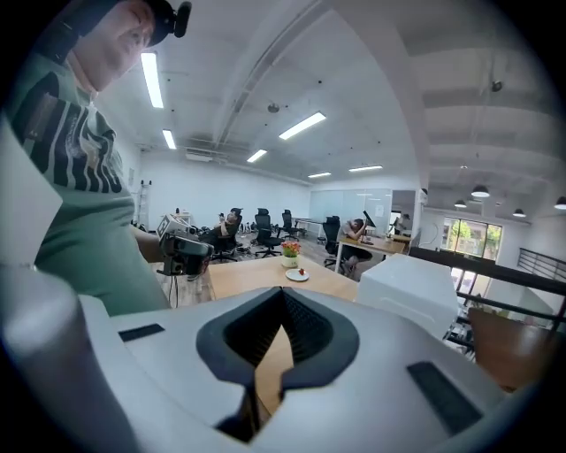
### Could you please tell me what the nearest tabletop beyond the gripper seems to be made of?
Light-coloured wood or wood laminate

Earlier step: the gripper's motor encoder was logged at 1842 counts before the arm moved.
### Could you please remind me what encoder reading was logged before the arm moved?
The encoder reading was 1842 counts.

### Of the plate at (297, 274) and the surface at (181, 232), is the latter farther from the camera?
Nope.

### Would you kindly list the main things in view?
Gripper, people, tables, office chairs, potted flowers, plate, white box-like object, ceiling lights

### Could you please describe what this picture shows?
A wide-angle view over a grey gripper shows a bright office with a person in a green shirt standing at the left, a table holding flowers and a small plate, and desks, black chairs and other people in the background.

